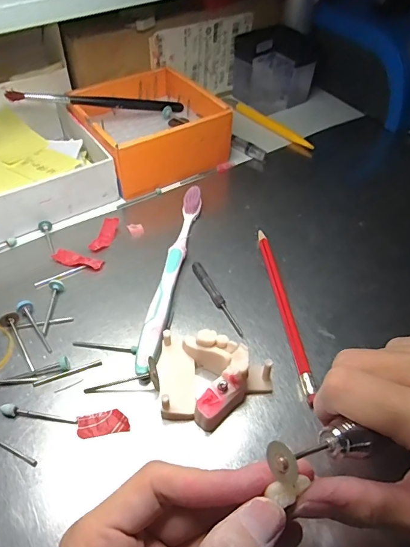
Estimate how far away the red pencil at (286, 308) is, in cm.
27.6
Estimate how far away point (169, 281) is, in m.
0.286
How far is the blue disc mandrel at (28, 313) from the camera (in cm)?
26.8
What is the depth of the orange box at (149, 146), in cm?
38.2
